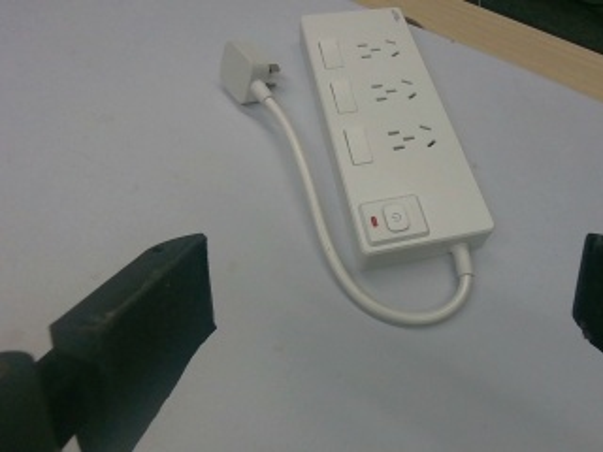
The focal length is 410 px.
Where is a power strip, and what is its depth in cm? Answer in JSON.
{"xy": [419, 211], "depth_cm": 25.1}
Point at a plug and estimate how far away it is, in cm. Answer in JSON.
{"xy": [247, 66], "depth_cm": 28.5}
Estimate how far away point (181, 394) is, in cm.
21.7
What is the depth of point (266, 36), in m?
0.35
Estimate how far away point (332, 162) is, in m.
0.28
